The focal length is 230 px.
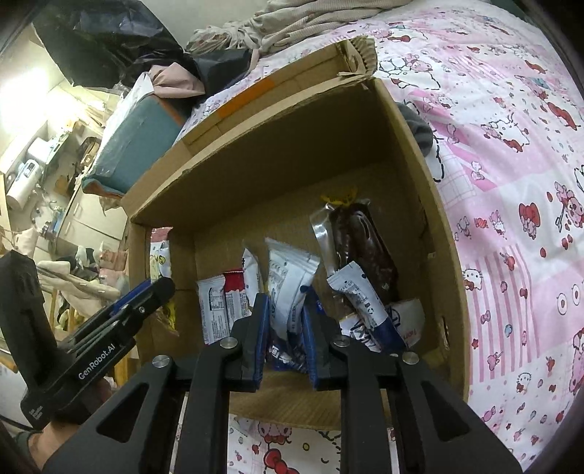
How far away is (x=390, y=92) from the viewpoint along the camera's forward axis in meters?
0.231

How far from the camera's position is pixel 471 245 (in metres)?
0.141

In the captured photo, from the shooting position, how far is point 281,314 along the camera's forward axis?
0.359 ft

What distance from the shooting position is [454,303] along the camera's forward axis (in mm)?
76

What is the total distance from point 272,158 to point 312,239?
0.276 feet

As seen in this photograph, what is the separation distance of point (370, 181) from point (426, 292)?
0.108 meters

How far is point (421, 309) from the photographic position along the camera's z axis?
148 mm

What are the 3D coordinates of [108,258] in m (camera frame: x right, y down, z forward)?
(-1.773, 0.158, 1.780)

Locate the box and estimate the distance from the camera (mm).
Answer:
(292, 146), 155 mm

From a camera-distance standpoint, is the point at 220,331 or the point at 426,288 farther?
the point at 220,331

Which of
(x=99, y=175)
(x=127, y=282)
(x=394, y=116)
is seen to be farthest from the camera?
(x=127, y=282)

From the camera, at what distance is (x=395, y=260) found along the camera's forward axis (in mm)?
167

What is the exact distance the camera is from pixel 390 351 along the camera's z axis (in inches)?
5.63

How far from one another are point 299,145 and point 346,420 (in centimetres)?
16.3

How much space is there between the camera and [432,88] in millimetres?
197

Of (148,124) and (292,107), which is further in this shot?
(148,124)

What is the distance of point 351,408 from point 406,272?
0.141 metres

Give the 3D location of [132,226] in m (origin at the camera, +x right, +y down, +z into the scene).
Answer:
(-0.178, -0.019, 0.223)
